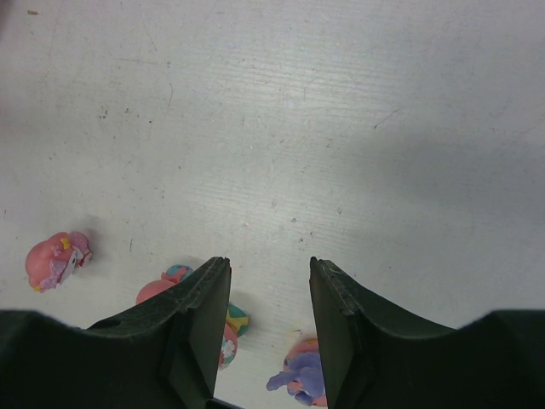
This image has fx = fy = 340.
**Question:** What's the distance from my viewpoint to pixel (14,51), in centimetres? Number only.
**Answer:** 31.9

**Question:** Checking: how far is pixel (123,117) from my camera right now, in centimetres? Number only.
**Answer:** 30.2

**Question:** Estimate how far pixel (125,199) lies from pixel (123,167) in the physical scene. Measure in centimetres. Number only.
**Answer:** 3.1

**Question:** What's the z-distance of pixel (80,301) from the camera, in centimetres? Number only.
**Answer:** 36.9

